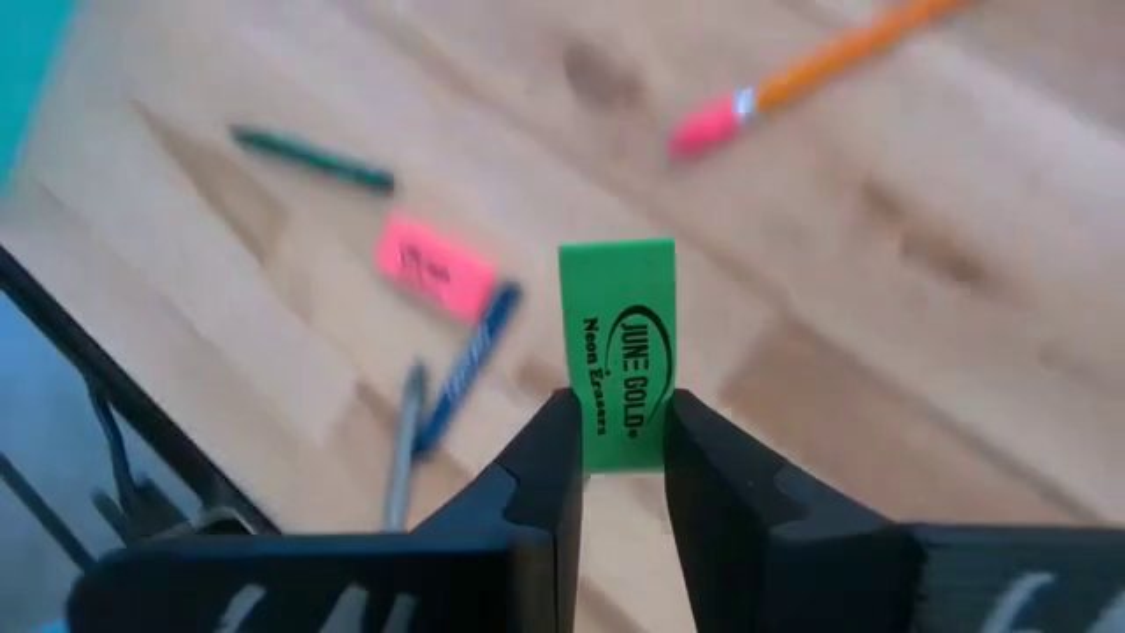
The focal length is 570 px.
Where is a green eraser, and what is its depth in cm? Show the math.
Position in the image: (617, 352)
Edges: (568, 360), (675, 354)
Apparent span = √((675 - 568)² + (360 - 354)²) = 107 px
True span ≈ 1.8 cm
Depth = focal length · true span / apparent span = 570 · 1.8 / 107 = 9.6 cm
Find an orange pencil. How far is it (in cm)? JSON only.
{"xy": [827, 62], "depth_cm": 17.9}
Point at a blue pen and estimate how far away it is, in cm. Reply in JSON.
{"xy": [464, 359], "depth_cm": 22.9}
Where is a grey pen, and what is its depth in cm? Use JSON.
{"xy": [406, 431], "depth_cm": 24.0}
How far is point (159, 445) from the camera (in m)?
0.293
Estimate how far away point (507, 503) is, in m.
0.064
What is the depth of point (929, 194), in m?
0.174
